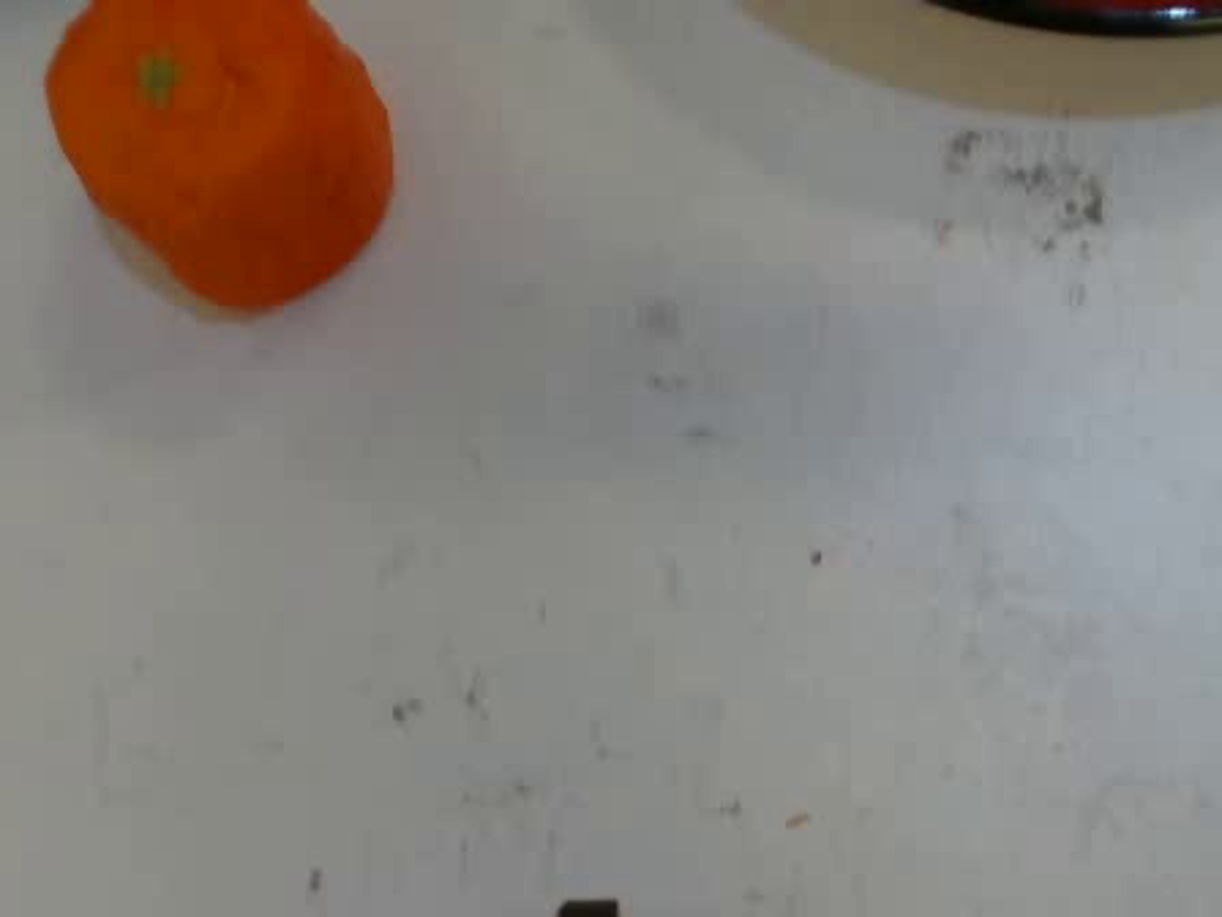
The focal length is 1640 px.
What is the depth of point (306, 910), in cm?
36.0
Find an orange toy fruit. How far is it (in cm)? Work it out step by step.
Position in the image: (219, 143)
Edges: (64, 155), (391, 155)
Span in pixels = 391 - 64 = 327 px
True span ~ 6.5 cm
Depth = focal length * true span / span in pixels = 1640 * 6.5 / 327 = 32.6 cm
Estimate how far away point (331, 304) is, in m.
0.363
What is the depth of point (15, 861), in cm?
36.9
